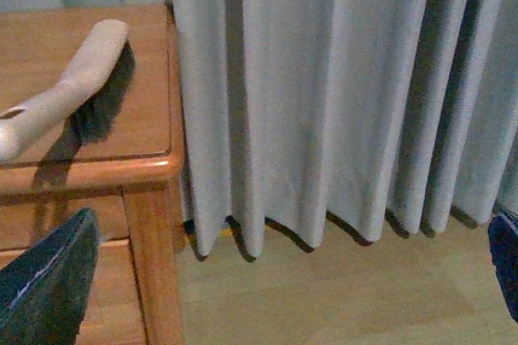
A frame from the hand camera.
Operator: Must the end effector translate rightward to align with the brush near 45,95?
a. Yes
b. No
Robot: b. No
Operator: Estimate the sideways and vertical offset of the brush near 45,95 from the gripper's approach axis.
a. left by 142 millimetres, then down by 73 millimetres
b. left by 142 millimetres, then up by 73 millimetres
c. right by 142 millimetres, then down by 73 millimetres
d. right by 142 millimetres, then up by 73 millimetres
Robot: a. left by 142 millimetres, then down by 73 millimetres
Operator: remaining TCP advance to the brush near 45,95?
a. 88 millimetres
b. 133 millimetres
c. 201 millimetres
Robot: c. 201 millimetres
